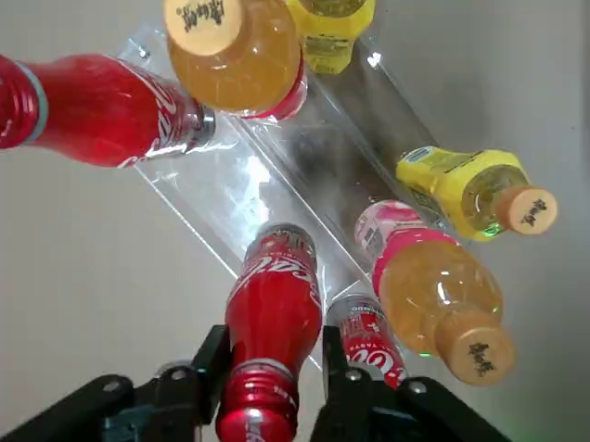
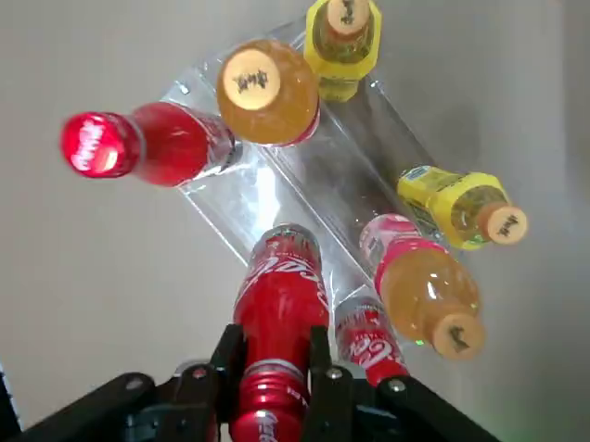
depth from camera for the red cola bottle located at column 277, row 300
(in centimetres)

15.4 cm

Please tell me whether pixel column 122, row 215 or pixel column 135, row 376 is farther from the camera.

pixel column 122, row 215

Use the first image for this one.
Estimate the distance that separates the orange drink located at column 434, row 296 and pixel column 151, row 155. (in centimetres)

16.5 cm

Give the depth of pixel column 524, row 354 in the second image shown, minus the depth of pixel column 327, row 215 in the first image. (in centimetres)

7.4 cm

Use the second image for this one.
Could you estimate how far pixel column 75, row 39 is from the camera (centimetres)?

45.8 cm

